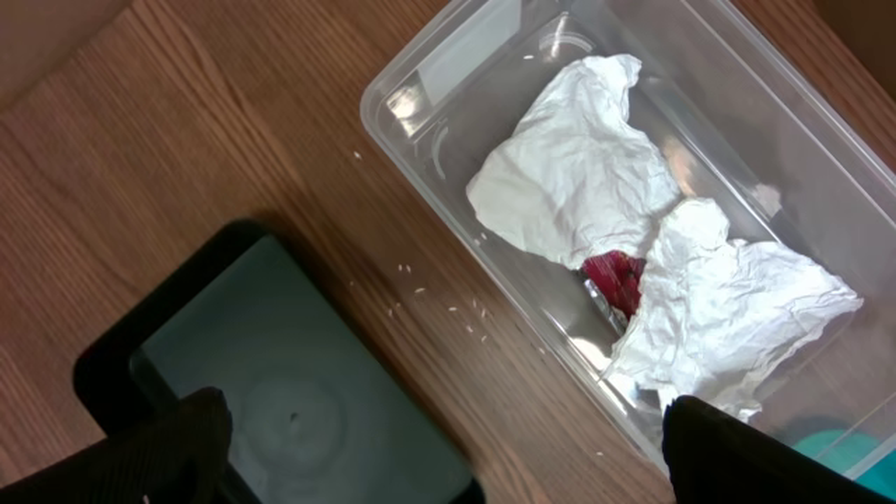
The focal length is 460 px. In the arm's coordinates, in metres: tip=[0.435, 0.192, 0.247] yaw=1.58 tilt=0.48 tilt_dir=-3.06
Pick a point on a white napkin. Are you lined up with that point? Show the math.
White napkin: pixel (574, 191)
Where the gripper would land: (460, 307)
Error right in the picture ~ 0.076 m
Error up in the picture ~ 0.082 m
Picture right, in the arm's axes = (cos(yaw), sin(yaw)) = (cos(1.58), sin(1.58)) = (-0.009, 1.000)
Picture up, in the arm's axes = (-sin(yaw), cos(yaw)) = (-1.000, -0.009)
Move = error right * picture right + error up * picture up = 0.076 * (-0.009, 1.000) + 0.082 * (-1.000, -0.009) = (-0.083, 0.075) m
Goal = tip + move = (0.435, 0.192) + (-0.083, 0.075) = (0.352, 0.267) m
Length of the move = sqrt((-0.083)**2 + 0.075**2) = 0.112 m
Lined up (within 0.02 m)? 0.112 >= 0.02, so no
